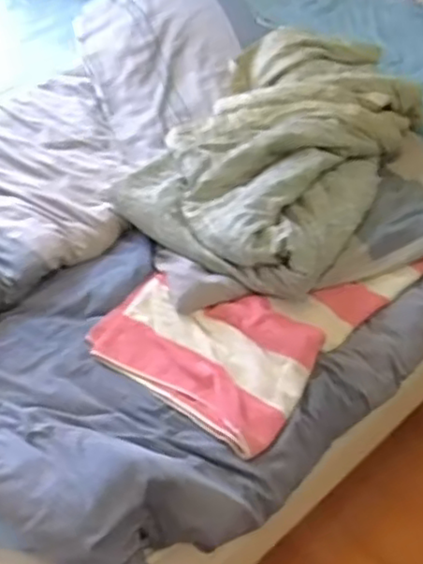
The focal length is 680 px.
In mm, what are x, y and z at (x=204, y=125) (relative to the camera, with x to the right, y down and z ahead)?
(-19, -336, 1502)

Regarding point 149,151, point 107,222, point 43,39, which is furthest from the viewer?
point 43,39

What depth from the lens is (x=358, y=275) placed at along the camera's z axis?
4.284 ft

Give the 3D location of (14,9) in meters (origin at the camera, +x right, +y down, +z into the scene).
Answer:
(-0.679, -0.931, 2.341)

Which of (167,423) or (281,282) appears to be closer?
(167,423)

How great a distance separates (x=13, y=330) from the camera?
1179 mm

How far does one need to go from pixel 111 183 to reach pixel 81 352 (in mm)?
402

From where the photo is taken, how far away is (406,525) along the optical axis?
1.57 meters

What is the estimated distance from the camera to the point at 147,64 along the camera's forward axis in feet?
5.79

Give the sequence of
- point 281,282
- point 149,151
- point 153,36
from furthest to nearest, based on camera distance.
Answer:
point 153,36 → point 149,151 → point 281,282

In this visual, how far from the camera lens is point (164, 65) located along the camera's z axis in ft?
5.76

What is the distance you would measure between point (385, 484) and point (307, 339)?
2.043ft

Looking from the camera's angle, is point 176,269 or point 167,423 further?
point 176,269

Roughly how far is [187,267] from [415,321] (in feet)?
1.36

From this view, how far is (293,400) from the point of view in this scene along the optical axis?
1.11 metres

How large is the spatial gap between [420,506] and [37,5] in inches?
77.68

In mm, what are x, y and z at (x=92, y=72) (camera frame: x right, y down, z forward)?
(-309, -535, 1756)

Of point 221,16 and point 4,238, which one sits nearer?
point 4,238

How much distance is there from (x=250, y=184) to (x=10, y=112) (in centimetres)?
68.6

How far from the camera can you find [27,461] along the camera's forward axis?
2.988 ft

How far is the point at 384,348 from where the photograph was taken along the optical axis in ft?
3.98

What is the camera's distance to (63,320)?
1.21 m

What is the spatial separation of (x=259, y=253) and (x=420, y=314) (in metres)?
0.31
